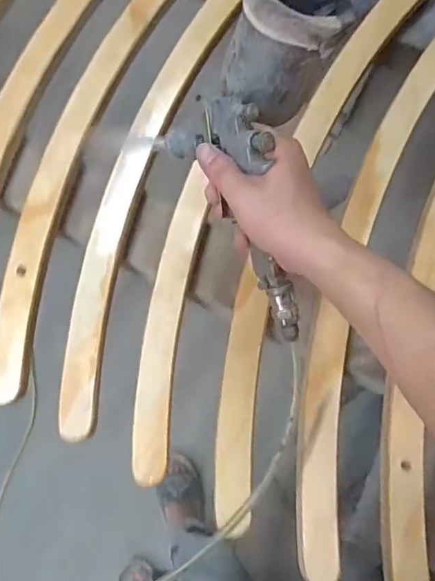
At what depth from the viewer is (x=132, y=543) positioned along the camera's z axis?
1.153 m

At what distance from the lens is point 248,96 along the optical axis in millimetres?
427

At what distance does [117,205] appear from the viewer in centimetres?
61.2

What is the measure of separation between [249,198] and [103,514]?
3.350ft

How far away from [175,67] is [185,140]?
0.795 ft

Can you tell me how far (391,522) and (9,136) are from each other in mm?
615

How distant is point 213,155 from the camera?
1.350 ft

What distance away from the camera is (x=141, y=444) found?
0.530 m

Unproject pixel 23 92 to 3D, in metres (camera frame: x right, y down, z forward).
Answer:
(-0.236, -0.239, 0.640)

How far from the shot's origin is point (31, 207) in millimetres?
606

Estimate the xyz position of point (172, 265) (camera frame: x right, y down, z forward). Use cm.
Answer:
(-5.2, -2.8, 59.0)

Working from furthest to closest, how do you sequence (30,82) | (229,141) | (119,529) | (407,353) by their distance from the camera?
1. (119,529)
2. (30,82)
3. (229,141)
4. (407,353)

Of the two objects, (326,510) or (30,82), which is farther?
(30,82)

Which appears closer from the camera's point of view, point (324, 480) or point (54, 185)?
point (324, 480)

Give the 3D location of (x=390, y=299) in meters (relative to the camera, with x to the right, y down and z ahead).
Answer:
(0.119, 0.007, 0.357)

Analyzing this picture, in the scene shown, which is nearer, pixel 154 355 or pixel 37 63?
pixel 154 355

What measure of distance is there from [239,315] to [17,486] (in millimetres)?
915

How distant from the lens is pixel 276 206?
37.5 cm

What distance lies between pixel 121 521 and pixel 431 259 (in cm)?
92.6

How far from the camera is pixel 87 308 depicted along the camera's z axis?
0.567 metres

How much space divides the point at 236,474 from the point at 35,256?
33.1cm

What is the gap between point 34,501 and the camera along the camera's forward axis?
1182 mm

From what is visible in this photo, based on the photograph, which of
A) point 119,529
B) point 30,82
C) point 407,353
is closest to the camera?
point 407,353
